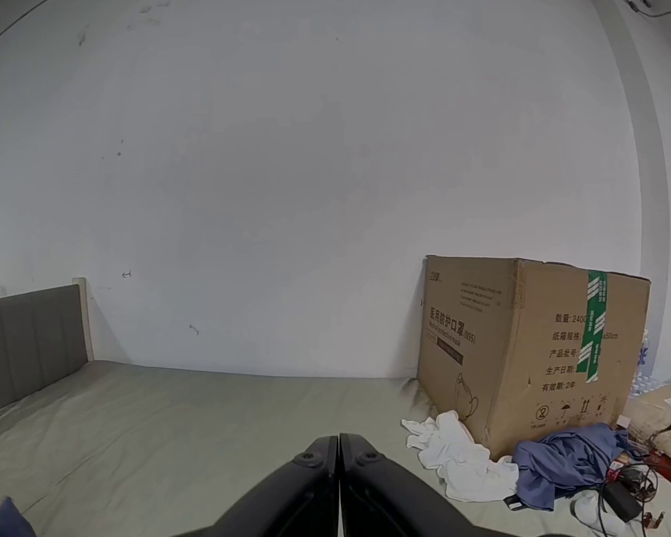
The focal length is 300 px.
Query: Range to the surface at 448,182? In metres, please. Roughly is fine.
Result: 1.14 metres
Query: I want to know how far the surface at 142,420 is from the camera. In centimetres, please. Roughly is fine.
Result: 68 centimetres
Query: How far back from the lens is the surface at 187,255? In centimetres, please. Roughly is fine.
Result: 113 centimetres
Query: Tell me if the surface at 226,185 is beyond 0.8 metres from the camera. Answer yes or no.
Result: Yes
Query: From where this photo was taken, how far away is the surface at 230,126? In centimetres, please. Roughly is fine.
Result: 111 centimetres
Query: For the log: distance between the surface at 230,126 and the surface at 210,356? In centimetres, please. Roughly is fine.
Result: 94 centimetres
